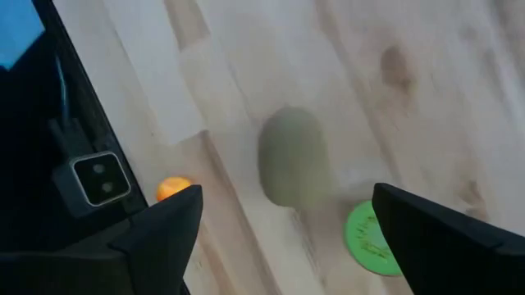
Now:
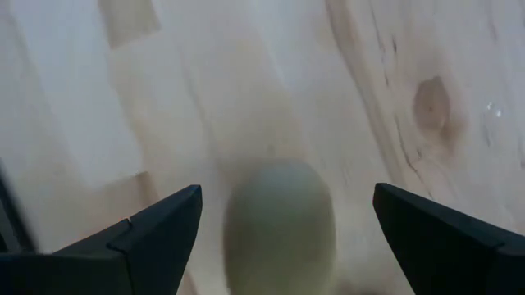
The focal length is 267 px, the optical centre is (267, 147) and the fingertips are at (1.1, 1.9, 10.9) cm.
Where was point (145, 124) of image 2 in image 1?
[203, 98]
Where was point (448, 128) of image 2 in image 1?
[405, 81]
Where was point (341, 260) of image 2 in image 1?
[338, 180]
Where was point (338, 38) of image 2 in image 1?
[323, 26]
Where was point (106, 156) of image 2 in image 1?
[179, 122]
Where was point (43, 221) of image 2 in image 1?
[144, 170]
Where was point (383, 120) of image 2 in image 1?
[358, 78]
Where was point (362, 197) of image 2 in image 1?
[350, 134]
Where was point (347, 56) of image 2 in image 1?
[331, 37]
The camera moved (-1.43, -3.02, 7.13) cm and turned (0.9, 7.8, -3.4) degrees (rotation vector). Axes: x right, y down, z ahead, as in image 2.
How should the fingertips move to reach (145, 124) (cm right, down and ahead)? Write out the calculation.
Match in image 1: (203, 98)
Lens distortion: small
Without the rotation = (203, 98) rotated by (-0.9, -7.8, 3.4) degrees = (166, 95)
Disparity in y = 95 − 124 = -29 px
Pixels from centre = 95 − 147 = -52 px
Depth = (focal length × move down − pixels from centre × move ahead) / disparity = (267 × (-3.02) − (-52) × 7.13) / (-29) = (-806.34 − (-370.76)) / (-29) = -435.58 / (-29) = 15.0 cm
Right of the camera = (x − centre x) × depth / focal length = (145 − 267) × 15.0 / 267 = -6.9 cm
Down from the camera = (y − centre y) × depth / focal length = (124 − 147) × 15.0 / 267 = -1.3 cm
From the fingertips = (right, down, depth) − fingertips = (-6.9, -1.3, 15.0) − (1.1, 1.9, 10.9) = (-8.0, -3.2, 4.1) cm
Between the fingers? no
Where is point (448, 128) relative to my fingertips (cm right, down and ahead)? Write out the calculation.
Match in image 1: (405, 81)
Lens distortion: small
Without the rotation = (405, 81) rotated by (-0.9, -7.8, 3.4) degrees = (365, 96)
Disparity in x = 365 − 448 = -83 px
Pixels from centre = 365 − 267 = 98 px
Depth = (focal length × move right − pixels from centre × move ahead) / disparity = (267 × (-1.43) − 98 × 7.13) / (-83) = (-381.81 − 698.74) / (-83) = -1080.55 / (-83) = 13.0 cm
Right of the camera = (x − centre x) × depth / focal length = (448 − 267) × 13.0 / 267 = 8.8 cm
Down from the camera = (y − centre y) × depth / focal length = (128 − 147) × 13.0 / 267 = -0.9 cm
From the fingertips = (right, down, depth) − fingertips = (8.8, -0.9, 13.0) − (1.1, 1.9, 10.9) = (7.7, -2.8, 2.1) cm
Between the fingers? no
